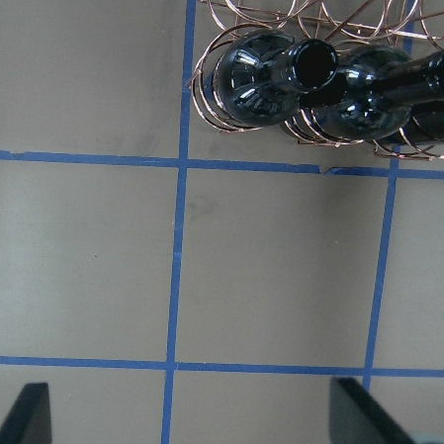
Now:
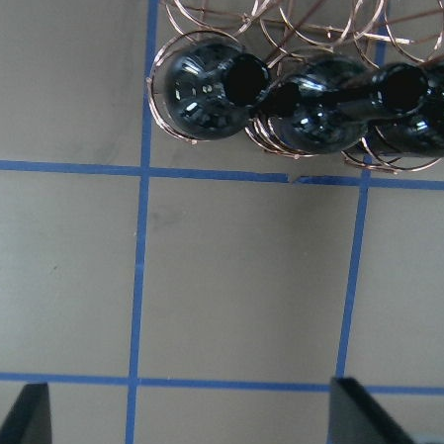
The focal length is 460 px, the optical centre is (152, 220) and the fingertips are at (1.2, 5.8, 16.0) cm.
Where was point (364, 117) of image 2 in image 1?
[414, 101]
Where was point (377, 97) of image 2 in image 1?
[434, 80]
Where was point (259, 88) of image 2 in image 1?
[329, 71]
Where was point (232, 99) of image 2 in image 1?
[303, 81]
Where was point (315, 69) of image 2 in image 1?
[360, 60]
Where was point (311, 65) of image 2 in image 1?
[356, 56]
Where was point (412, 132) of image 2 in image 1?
out of view
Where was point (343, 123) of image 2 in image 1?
[390, 108]
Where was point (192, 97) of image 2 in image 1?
[250, 84]
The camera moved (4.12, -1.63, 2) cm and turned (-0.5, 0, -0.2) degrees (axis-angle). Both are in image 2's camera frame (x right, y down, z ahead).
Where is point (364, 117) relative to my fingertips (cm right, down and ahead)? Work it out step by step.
In image 1: (414, 101)
Lens distortion: small
Without the rotation = (414, 101) rotated by (0.5, 0, 0.2) degrees = (415, 98)
Disparity in x = 415 - 364 = 51 px
Pixels from centre = 415 - 152 = 263 px
Depth = (focal length × move right - pixels from centre × move ahead) / disparity = (460 × 4.12 - 263 × 2) / 51 = (1895.2 - 526) / 51 = 1369.2 / 51 = 26.8 cm
Right of the camera = (x - centre x) × depth / focal length = (364 - 152) × 26.8 / 460 = 12.4 cm
Down from the camera = (y - centre y) × depth / focal length = (117 - 220) × 26.8 / 460 = -6.0 cm
From the fingertips = (right, down, depth) - fingertips = (12.4, -6.0, 26.8) - (1.2, 5.8, 16.0) = (11.2, -11.8, 10.8) cm
Between the fingers? no
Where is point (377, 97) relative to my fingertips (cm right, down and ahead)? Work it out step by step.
In image 1: (434, 80)
Lens distortion: small
Without the rotation = (434, 80) rotated by (0.5, 0, 0.2) degrees = (435, 77)
Disparity in x = 435 - 377 = 58 px
Pixels from centre = 435 - 152 = 283 px
Depth = (focal length × move right - pixels from centre × move ahead) / disparity = (460 × 4.12 - 283 × 2) / 58 = (1895.2 - 566) / 58 = 1329.2 / 58 = 22.9 cm
Right of the camera = (x - centre x) × depth / focal length = (377 - 152) × 22.9 / 460 = 11.2 cm
Down from the camera = (y - centre y) × depth / focal length = (97 - 220) × 22.9 / 460 = -6.1 cm
From the fingertips = (right, down, depth) - fingertips = (11.2, -6.1, 22.9) - (1.2, 5.8, 16.0) = (10.0, -11.9, 6.9) cm
Between the fingers? no
